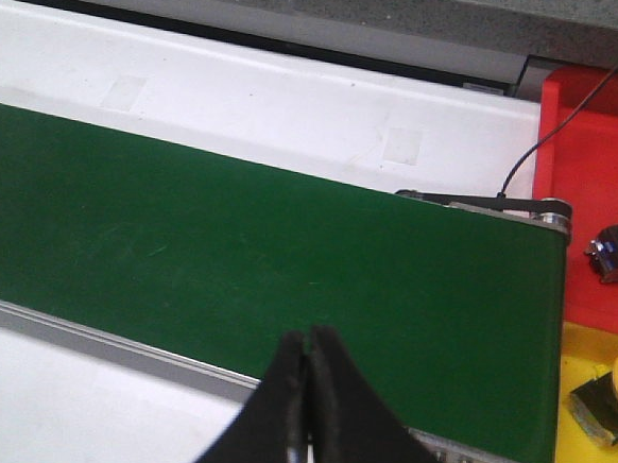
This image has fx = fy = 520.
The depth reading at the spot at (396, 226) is 34.1 centimetres.
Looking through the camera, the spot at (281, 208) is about 35.3 centimetres away.
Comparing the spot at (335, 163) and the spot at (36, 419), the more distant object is the spot at (335, 163).
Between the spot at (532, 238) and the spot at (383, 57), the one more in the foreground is the spot at (532, 238).
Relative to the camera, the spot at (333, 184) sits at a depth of 36.1 centimetres.
